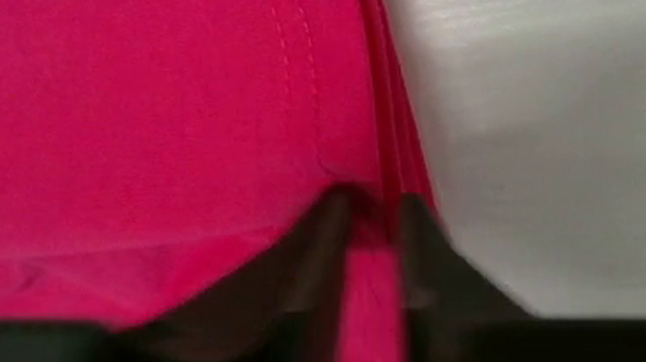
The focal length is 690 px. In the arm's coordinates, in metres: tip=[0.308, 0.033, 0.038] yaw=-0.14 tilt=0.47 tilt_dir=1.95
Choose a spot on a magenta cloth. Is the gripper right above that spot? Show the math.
Magenta cloth: at (115, 55)
Going straight down, the gripper lands at: (387, 180)
Offset right in the image ≈ -0.069 m
Offset up in the image ≈ 0.022 m
Image right, in the arm's axes = (cos(yaw), sin(yaw)) = (cos(-0.14), sin(-0.14)) = (0.990, -0.140)
Image up, in the arm's axes = (-sin(yaw), cos(yaw)) = (0.140, 0.990)
Move = offset right * image right + offset up * image up = -0.069 * (0.990, -0.140) + 0.022 * (0.140, 0.990) = (-0.065, 0.031) m
Target = tip + move = (0.308, 0.033) + (-0.065, 0.031) = (0.243, 0.064) m
Distance to move = sqrt((-0.065)^2 + 0.031^2) = 0.072 m
Lined up (within 0.02 m)? 0.072 >= 0.02, so no
